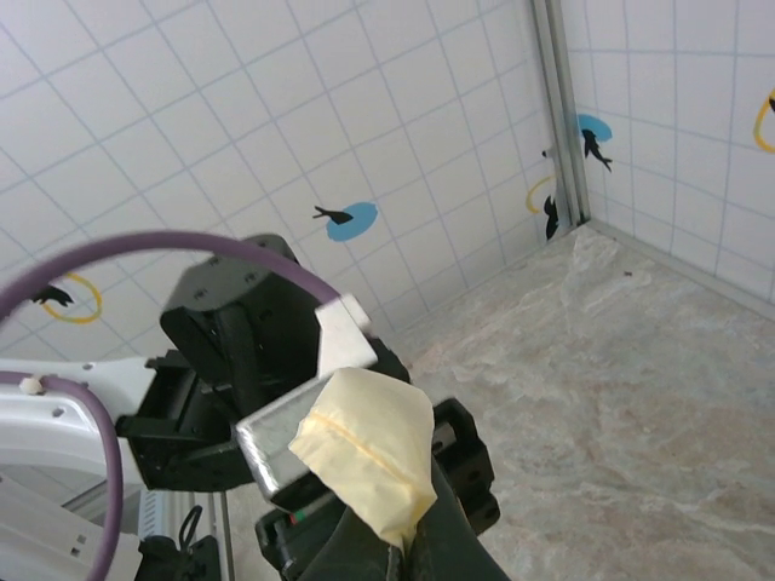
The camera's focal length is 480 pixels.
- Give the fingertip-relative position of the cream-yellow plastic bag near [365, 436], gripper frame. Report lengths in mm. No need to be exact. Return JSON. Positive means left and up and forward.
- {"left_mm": 6, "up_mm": 19, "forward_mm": -12}
